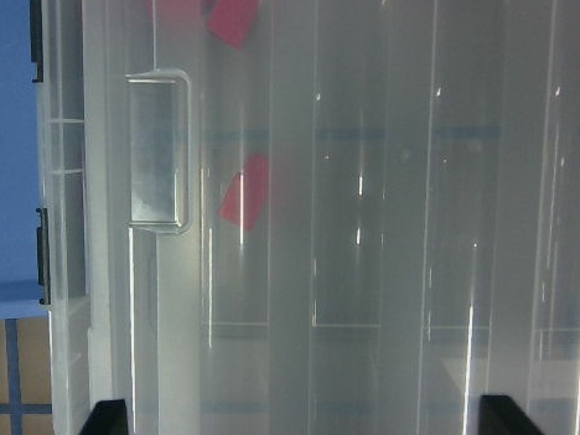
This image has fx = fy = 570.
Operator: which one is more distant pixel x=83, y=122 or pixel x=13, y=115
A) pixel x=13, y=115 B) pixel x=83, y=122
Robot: A
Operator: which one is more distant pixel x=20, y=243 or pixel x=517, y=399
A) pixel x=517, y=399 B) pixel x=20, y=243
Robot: B
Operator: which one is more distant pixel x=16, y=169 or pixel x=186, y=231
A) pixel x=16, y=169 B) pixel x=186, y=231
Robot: A
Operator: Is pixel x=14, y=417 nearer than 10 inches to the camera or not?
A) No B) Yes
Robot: A
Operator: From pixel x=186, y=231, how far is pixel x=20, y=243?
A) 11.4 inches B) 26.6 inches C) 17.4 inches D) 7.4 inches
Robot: A
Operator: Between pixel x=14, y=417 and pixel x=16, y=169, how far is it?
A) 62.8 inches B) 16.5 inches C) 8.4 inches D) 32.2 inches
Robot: C
